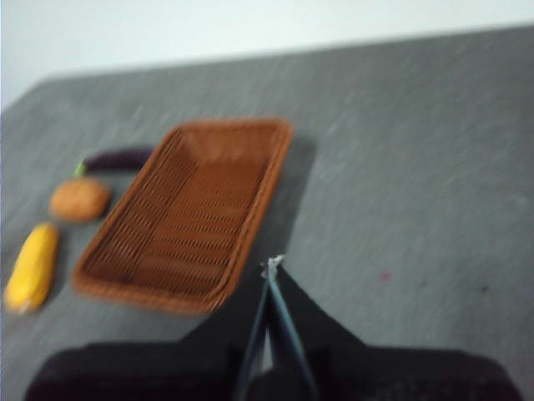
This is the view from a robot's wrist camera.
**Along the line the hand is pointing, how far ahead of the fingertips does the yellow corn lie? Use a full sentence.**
Along the gripper's pointing direction, the yellow corn lies ahead of the fingertips by 28.8 cm.

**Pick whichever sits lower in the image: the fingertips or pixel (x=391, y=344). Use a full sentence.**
In the image, pixel (x=391, y=344) appears lower than the fingertips.

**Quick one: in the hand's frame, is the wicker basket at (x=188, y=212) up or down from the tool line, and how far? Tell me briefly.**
The gripper should go 12.5 cm down.

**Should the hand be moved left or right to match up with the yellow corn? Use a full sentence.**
Horizontally, the yellow corn is offset from the gripper to the left.

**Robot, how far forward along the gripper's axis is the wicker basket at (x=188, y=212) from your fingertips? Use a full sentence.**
Measured along the approach axis, the fingertips are short of the wicker basket by 34.5 cm.

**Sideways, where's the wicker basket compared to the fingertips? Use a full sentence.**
The lateral offset of the wicker basket from the gripper fingertips is 11.3 cm to the left.

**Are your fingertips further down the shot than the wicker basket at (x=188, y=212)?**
Yes.

